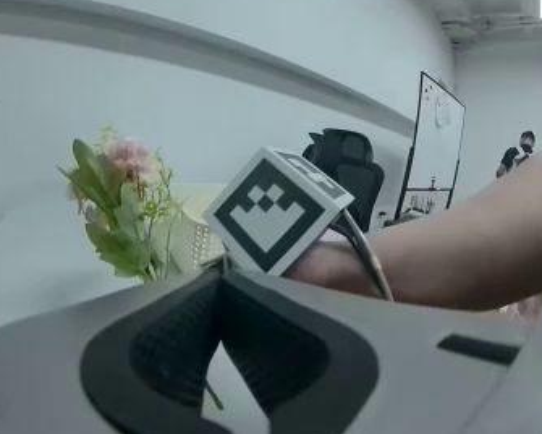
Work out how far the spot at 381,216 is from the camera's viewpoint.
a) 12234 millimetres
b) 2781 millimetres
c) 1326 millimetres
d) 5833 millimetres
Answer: b
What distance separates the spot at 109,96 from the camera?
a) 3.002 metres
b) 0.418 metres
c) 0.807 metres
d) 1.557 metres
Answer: c
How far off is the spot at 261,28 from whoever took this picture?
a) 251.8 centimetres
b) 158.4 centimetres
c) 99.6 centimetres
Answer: c
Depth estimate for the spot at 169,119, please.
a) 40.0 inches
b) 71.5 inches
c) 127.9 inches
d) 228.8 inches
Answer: a
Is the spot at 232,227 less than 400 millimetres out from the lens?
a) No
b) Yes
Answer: b
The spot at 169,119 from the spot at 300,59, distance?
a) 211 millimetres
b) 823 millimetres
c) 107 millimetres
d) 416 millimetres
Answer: b
